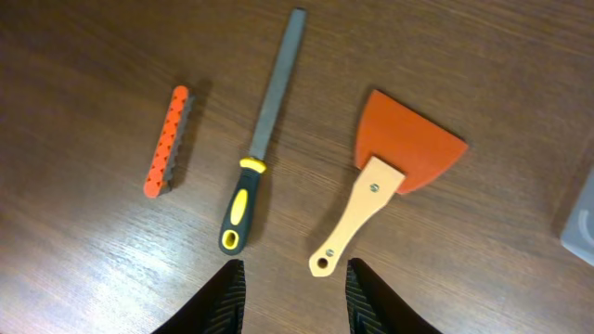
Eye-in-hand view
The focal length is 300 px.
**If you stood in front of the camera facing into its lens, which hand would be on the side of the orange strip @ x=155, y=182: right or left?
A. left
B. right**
B. right

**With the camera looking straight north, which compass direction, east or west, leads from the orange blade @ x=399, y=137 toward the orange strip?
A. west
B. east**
A. west

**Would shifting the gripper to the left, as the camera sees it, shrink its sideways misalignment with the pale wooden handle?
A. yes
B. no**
B. no

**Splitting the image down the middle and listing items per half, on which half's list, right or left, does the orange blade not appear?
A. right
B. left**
B. left

